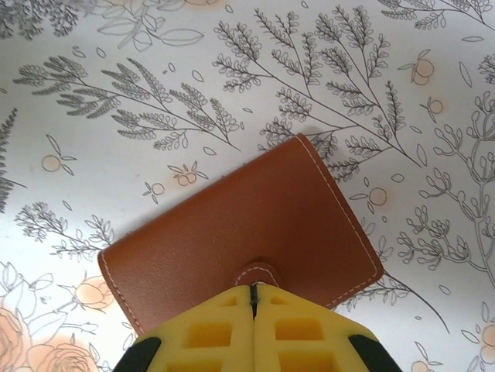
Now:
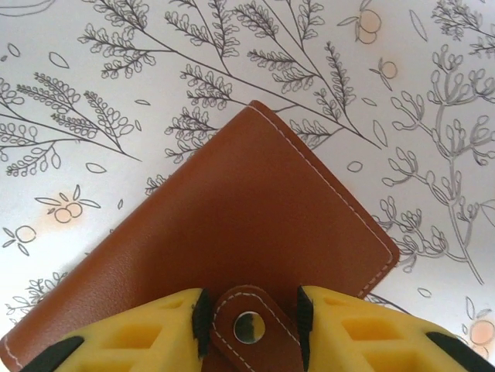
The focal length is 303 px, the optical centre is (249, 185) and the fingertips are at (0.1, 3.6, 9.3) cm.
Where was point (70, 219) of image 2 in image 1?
[187, 184]
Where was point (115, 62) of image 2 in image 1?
[233, 81]
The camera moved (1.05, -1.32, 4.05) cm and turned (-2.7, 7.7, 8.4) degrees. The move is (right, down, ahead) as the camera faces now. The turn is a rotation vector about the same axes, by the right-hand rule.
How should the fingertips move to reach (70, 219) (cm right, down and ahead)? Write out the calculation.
In image 1: (187, 184)
Lens distortion: small
Without the rotation = (187, 184) rotated by (2.7, -7.7, -8.4) degrees = (143, 182)
Disparity in x = 143 - 70 = 73 px
Pixels from centre = 143 - 249 = -106 px
Depth = (focal length * move right - pixels from centre * move ahead) / disparity = (303 * 1.05 - (-106) * 4.05) / 73 = (318.15 - (-429.3)) / 73 = 747.45 / 73 = 10.2 cm
Right of the camera = (x - centre x) * depth / focal length = (70 - 249) * 10.2 / 303 = -6.0 cm
Down from the camera = (y - centre y) * depth / focal length = (219 - 185) * 10.2 / 303 = 1.1 cm
From the fingertips = (right, down, depth) - fingertips = (-6.0, 1.1, 10.2) - (0.1, 3.6, 9.3) = (-6.1, -2.5, 0.9) cm
Is that point where the fingertips would close? no
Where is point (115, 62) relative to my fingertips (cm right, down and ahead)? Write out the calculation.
In image 1: (233, 81)
Lens distortion: small
Without the rotation = (233, 81) rotated by (2.7, -7.7, -8.4) degrees = (174, 69)
Disparity in x = 174 - 115 = 59 px
Pixels from centre = 174 - 249 = -75 px
Depth = (focal length * move right - pixels from centre * move ahead) / disparity = (303 * 1.05 - (-75) * 4.05) / 59 = (318.15 - (-303.75)) / 59 = 621.9 / 59 = 10.5 cm
Right of the camera = (x - centre x) * depth / focal length = (115 - 249) * 10.5 / 303 = -4.6 cm
Down from the camera = (y - centre y) * depth / focal length = (62 - 185) * 10.5 / 303 = -4.3 cm
From the fingertips = (right, down, depth) - fingertips = (-4.6, -4.3, 10.5) - (0.1, 3.6, 9.3) = (-4.7, -7.9, 1.2) cm
Is that point where the fingertips would close? no
